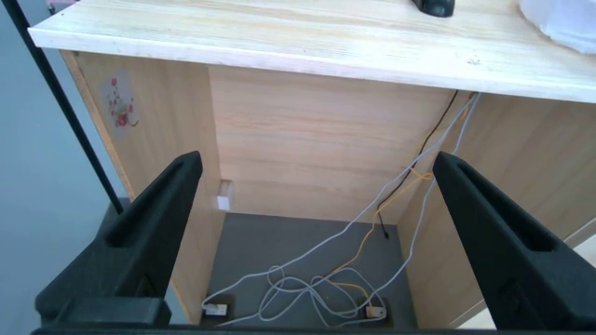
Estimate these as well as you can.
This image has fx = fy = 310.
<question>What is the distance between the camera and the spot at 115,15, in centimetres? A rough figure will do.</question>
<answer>about 36 centimetres</answer>
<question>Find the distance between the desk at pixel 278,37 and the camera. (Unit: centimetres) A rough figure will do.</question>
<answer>about 35 centimetres</answer>
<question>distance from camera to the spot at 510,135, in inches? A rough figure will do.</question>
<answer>about 29 inches</answer>
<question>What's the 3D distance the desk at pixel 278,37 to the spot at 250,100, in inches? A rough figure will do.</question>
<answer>about 24 inches</answer>
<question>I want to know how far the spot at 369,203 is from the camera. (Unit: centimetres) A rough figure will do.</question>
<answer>about 127 centimetres</answer>
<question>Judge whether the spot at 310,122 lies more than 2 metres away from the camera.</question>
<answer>no</answer>
